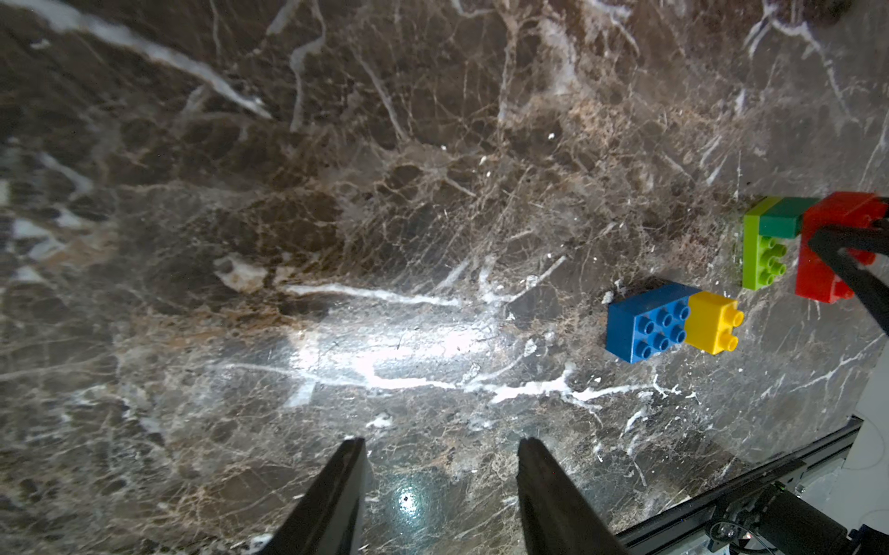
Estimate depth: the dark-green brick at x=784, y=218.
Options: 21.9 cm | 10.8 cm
21.9 cm
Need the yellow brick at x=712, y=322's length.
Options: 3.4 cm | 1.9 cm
3.4 cm
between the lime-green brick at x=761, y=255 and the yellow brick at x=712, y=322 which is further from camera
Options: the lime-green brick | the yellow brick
the lime-green brick
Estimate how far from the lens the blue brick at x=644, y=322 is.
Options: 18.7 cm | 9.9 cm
18.7 cm
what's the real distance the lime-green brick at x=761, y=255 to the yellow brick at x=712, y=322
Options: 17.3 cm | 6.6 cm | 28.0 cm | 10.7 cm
10.7 cm
